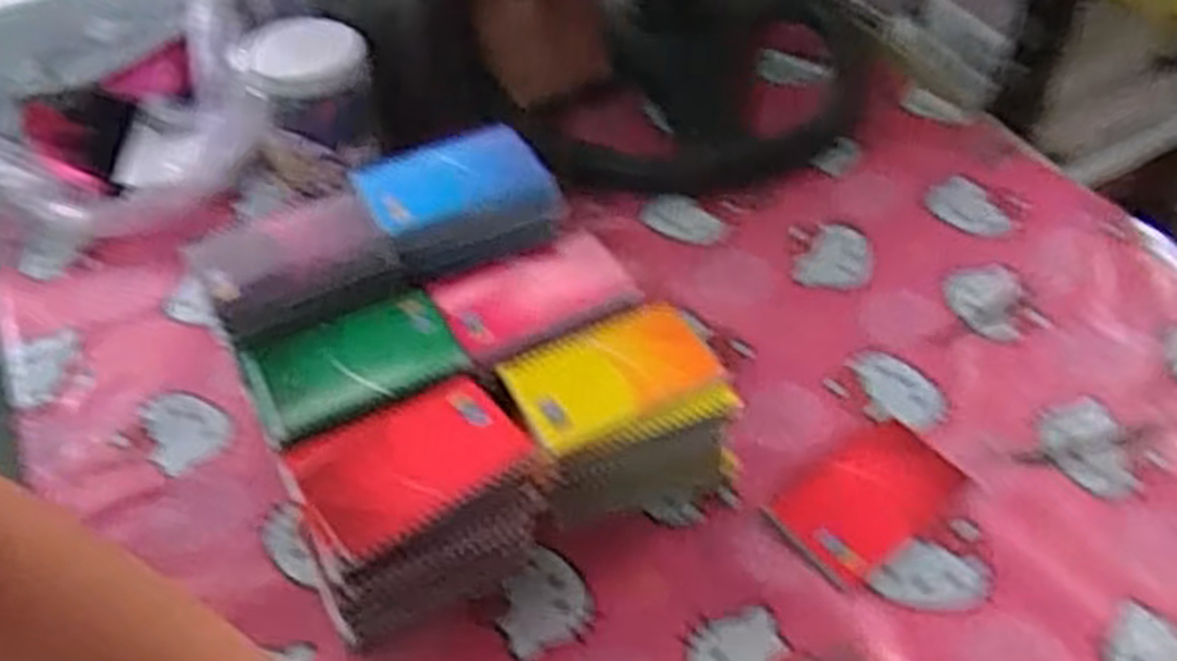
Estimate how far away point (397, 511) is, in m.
0.645
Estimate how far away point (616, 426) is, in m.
0.695
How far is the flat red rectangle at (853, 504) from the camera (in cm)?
73.8
